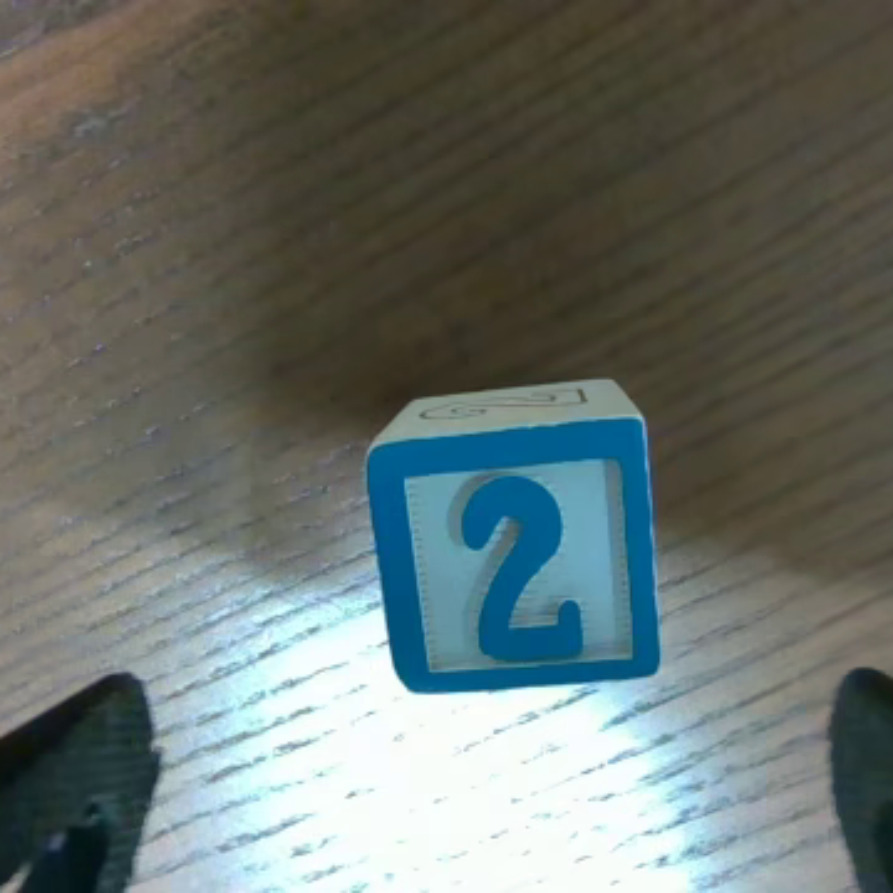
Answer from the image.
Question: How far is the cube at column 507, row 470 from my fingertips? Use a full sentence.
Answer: The gap from the gripper tips to the cube at column 507, row 470 is around 3.4 centimeters.

